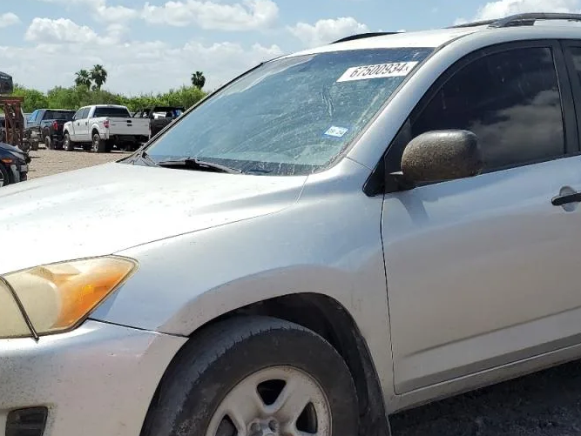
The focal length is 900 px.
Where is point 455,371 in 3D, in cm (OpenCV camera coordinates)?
(65, 61, 350)

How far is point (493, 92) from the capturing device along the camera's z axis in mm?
3792

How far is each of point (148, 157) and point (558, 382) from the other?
2.51 m

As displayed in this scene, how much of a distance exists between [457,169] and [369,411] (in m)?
0.94

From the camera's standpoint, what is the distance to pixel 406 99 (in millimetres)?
3504

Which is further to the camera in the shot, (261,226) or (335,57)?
(335,57)

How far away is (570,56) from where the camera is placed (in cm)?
412

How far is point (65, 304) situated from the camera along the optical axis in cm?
267

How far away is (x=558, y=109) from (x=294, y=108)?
1.18m

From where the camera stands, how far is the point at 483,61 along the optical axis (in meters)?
3.79

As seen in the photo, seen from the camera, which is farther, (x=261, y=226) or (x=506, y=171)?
(x=506, y=171)

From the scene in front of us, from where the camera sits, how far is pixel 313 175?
10.8 feet

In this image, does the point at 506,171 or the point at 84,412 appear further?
the point at 506,171

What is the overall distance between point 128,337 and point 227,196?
70cm

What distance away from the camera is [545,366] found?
12.8 ft

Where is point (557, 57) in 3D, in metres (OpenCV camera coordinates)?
(1.21, -0.73, 4.07)

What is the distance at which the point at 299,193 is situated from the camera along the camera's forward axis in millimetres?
3181

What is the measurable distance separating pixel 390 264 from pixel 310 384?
53 cm

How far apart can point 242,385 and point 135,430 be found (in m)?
0.38

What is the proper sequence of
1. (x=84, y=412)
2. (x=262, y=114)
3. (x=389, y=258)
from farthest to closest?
(x=262, y=114), (x=389, y=258), (x=84, y=412)

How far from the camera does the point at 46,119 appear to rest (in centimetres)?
3785

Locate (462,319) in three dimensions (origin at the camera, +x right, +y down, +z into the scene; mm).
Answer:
(670, 397, 3462)

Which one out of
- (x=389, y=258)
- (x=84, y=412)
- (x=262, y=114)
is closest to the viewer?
(x=84, y=412)
